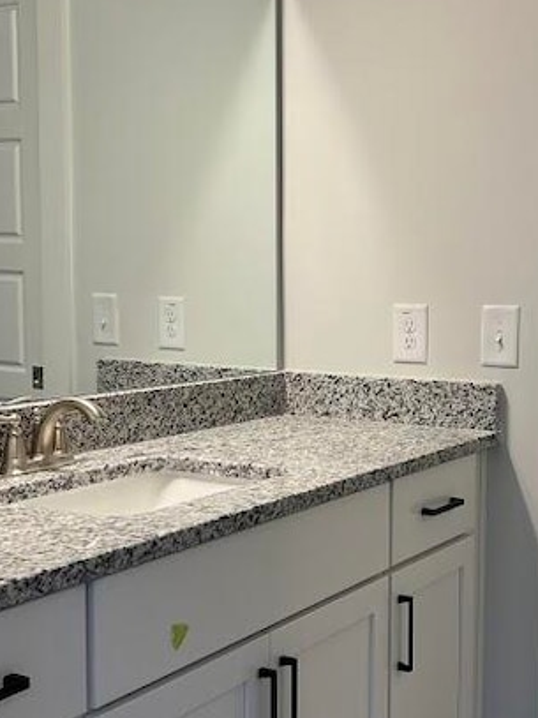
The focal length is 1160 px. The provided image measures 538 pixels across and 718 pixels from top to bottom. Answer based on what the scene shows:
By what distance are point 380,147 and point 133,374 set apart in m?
0.73

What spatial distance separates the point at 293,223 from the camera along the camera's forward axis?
8.68 ft

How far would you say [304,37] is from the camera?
8.57 feet

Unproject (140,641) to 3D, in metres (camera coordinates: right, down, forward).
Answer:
(-0.16, 0.35, 1.47)

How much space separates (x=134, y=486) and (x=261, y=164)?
902 millimetres

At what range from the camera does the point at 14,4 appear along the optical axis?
2008mm

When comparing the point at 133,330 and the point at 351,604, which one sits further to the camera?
the point at 133,330

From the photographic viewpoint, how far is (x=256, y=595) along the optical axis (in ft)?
5.54

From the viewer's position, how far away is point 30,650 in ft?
4.32

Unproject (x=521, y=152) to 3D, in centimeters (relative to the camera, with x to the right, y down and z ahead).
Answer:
(51, -42, 233)

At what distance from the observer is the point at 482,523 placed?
7.90 feet

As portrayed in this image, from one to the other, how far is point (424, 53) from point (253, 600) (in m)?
1.29

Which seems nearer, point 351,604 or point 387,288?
point 351,604

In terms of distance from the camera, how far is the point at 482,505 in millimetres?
2402

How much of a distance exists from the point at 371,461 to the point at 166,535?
0.62 metres

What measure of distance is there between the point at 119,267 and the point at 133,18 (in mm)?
480

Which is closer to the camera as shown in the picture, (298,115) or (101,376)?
(101,376)

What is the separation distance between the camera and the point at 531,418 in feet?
7.70

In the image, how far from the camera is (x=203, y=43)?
8.14ft

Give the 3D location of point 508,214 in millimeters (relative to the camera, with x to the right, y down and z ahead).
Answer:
(490, -296, 2349)

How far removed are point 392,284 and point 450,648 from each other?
78 cm
